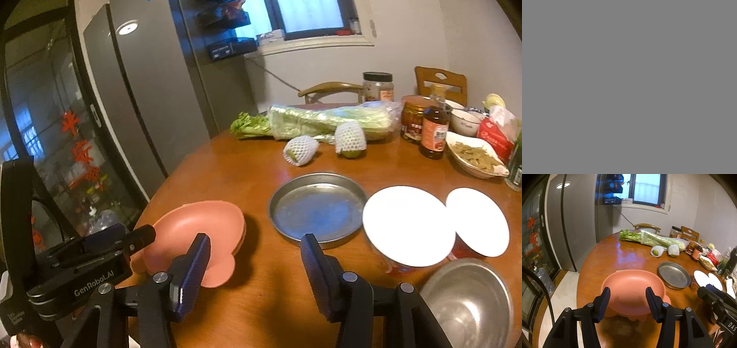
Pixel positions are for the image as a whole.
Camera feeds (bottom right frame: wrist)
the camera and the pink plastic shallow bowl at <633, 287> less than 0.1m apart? nope
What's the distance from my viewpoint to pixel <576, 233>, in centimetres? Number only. 75.9
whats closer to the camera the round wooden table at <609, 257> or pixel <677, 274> pixel <677, 274>
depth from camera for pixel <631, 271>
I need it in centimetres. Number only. 23.6
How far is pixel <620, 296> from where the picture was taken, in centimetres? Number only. 19.5
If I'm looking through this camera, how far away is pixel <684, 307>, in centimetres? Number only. 18.2
